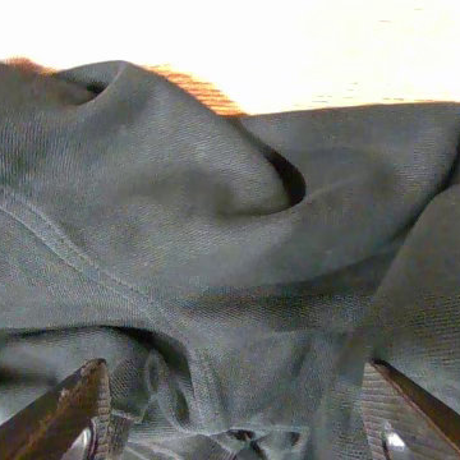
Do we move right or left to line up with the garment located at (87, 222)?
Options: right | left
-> left
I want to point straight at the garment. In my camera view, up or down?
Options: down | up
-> up
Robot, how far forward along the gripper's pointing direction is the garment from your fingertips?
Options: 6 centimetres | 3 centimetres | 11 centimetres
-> 6 centimetres
